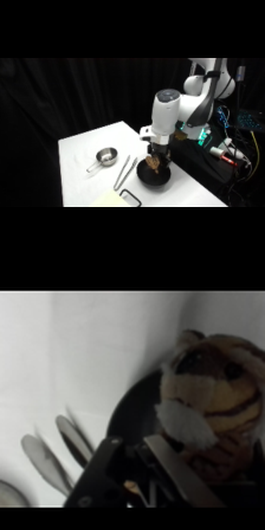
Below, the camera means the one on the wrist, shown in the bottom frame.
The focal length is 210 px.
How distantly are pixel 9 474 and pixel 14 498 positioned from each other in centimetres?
3.3

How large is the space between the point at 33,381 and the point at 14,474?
13.3cm

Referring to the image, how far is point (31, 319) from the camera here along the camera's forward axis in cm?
24.7

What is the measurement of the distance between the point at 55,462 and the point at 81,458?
0.043 m

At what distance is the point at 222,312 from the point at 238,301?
18 millimetres

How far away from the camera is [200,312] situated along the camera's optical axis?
0.706 feet

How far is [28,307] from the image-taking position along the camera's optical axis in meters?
0.245

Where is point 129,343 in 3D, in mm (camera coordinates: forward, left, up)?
(234, 2, 60)

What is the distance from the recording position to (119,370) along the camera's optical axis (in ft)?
0.797

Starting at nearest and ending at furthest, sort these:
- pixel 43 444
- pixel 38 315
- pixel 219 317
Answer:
pixel 219 317
pixel 38 315
pixel 43 444

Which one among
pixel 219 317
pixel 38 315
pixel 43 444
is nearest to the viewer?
pixel 219 317

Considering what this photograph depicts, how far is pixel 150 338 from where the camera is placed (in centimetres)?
23.0

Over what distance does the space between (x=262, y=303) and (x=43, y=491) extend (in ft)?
1.150

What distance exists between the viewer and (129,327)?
0.231 metres

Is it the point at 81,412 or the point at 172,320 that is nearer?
the point at 172,320

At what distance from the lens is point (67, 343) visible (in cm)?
24.6

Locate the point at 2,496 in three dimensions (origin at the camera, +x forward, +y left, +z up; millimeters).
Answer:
(283, 165, -127)

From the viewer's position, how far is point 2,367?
0.872ft

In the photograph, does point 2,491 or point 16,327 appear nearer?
point 16,327

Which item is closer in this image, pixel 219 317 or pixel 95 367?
pixel 219 317

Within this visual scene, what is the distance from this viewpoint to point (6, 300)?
0.248 m

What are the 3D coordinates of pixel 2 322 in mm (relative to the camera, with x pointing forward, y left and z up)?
(254, 145, 84)

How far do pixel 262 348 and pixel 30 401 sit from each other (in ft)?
0.905
